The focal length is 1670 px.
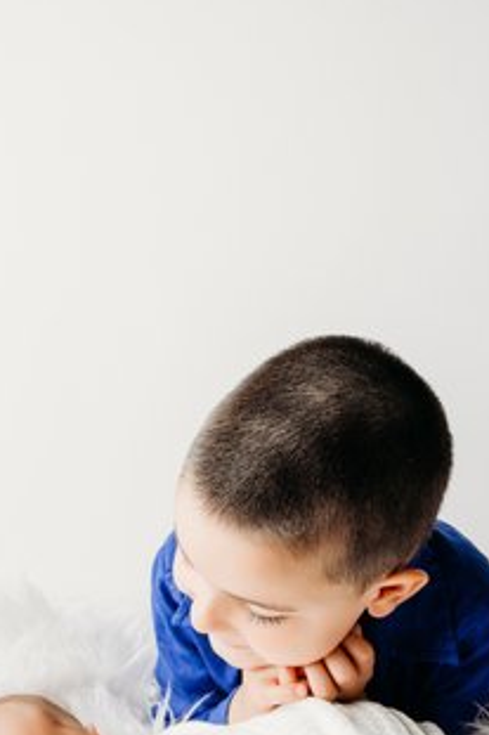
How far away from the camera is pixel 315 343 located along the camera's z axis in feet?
3.93

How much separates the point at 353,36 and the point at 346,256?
29 centimetres

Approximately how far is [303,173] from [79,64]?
339 millimetres

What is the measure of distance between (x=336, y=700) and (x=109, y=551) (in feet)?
3.64

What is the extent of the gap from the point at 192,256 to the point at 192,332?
0.33 feet

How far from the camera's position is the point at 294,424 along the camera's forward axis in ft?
3.71

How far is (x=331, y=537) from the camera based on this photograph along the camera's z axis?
113cm

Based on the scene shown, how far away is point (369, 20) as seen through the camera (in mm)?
2165

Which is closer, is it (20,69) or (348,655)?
(348,655)

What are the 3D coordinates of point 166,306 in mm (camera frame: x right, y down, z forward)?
(-105, -83, 2237)

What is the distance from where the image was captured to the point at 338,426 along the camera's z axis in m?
1.13

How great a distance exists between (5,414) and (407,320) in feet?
1.91

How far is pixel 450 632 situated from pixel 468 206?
91 centimetres

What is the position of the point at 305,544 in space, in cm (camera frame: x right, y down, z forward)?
(4, 12, 113)

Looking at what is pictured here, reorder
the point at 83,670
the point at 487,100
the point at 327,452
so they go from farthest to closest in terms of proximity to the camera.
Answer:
1. the point at 487,100
2. the point at 83,670
3. the point at 327,452

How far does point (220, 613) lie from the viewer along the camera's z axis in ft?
3.84

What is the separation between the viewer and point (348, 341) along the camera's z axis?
1.20 meters

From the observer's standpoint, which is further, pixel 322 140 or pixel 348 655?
pixel 322 140

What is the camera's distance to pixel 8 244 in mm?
2284

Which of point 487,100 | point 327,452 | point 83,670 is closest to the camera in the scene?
point 327,452

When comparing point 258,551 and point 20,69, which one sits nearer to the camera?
point 258,551

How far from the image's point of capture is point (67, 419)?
91.3 inches

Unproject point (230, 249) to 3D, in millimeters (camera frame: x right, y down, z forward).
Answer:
(-19, -158, 2221)
